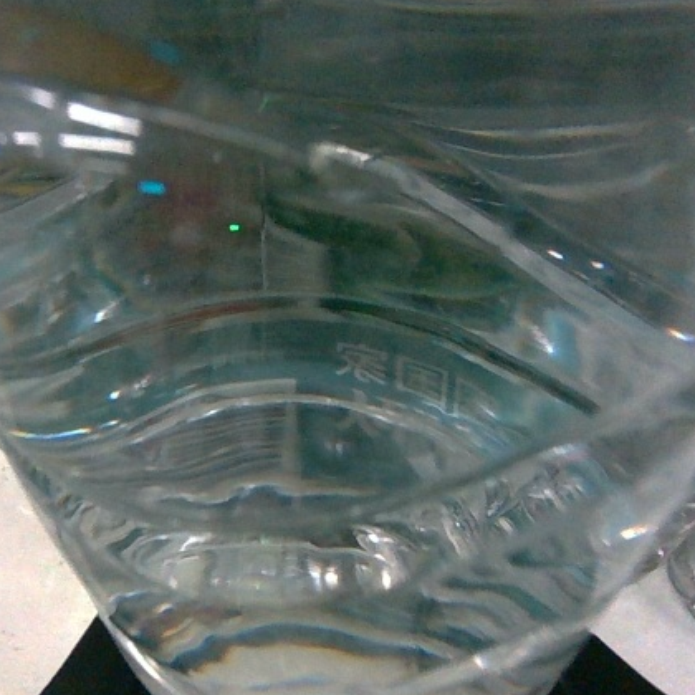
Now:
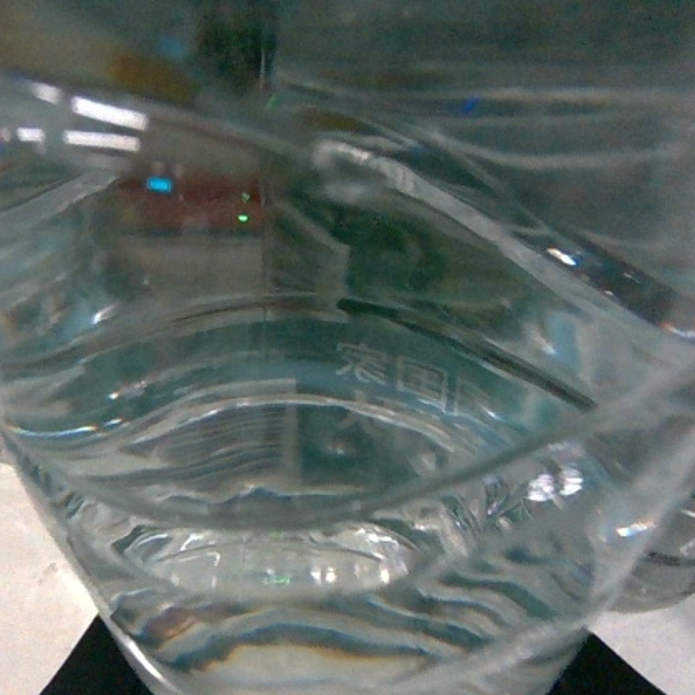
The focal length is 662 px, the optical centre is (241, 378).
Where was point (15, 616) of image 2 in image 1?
[36, 595]
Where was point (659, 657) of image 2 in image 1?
[622, 633]
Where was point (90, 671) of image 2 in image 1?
on the gripper
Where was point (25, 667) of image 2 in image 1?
[46, 640]
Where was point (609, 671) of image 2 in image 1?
on the gripper
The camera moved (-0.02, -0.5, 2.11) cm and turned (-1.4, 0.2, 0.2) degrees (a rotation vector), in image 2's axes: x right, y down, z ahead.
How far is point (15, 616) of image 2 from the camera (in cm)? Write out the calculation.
Match in image 1: (36, 595)
Lens distortion: small
With the camera's turn undone = (36, 595) rotated by (1.4, -0.2, -0.2) degrees = (36, 578)
Parallax in y = 578 − 616 = -38 px
Pixels from centre = 578 − 378 = 200 px
Depth = (focal length × move down − pixels from centre × move ahead) ÷ parallax = (662 × (-0.5) − 200 × 2.11) ÷ (-38) = (-331 − 422) ÷ (-38) = -753 ÷ (-38) = 19.8 cm
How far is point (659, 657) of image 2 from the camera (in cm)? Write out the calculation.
Match in image 1: (622, 633)
Lens distortion: small
With the camera's turn undone = (622, 633) rotated by (1.4, -0.2, -0.2) degrees = (616, 613)
Parallax in y = 613 − 657 = -44 px
Pixels from centre = 613 − 378 = 235 px
Depth = (focal length × move down − pixels from centre × move ahead) ÷ parallax = (662 × (-0.5) − 235 × 2.11) ÷ (-44) = (-331 − 495.85) ÷ (-44) = -826.85 ÷ (-44) = 18.8 cm
